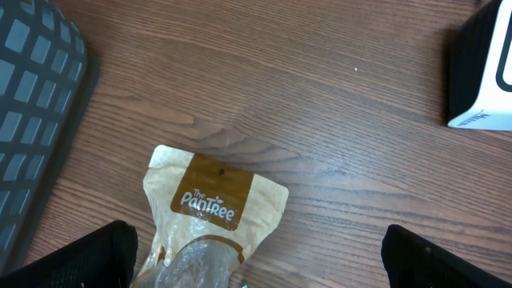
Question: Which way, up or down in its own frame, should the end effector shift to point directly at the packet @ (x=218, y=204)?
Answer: Down

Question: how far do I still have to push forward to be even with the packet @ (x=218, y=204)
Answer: 13.0 centimetres

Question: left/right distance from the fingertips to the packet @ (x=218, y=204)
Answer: Left: 3.7 centimetres

